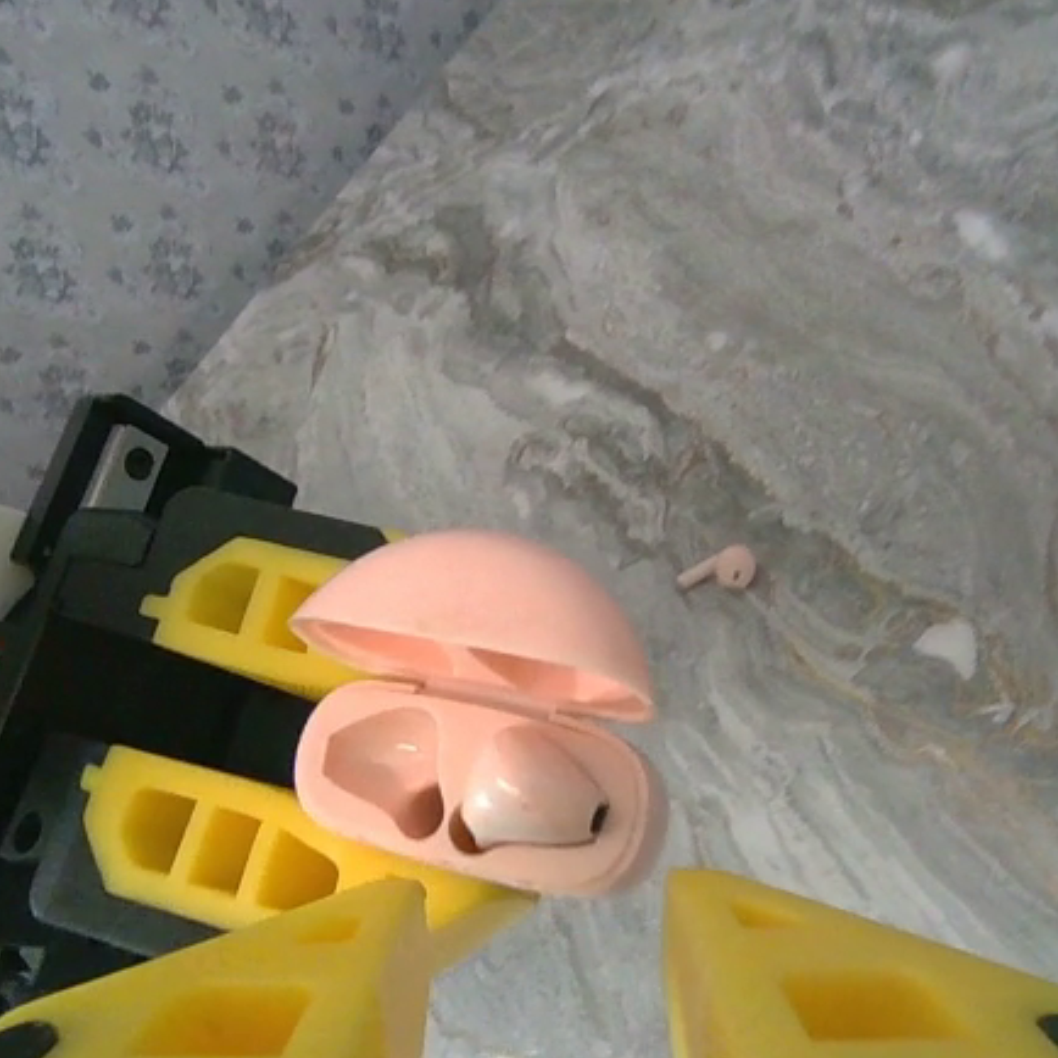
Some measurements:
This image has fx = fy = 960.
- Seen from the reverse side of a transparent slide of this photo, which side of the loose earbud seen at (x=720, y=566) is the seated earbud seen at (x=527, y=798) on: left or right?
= right
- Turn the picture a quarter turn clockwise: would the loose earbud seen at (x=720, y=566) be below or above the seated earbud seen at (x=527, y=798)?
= below
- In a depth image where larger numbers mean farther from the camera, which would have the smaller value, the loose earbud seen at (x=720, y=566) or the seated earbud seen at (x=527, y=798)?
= the seated earbud
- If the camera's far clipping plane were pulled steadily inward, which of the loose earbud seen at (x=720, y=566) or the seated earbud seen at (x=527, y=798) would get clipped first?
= the loose earbud
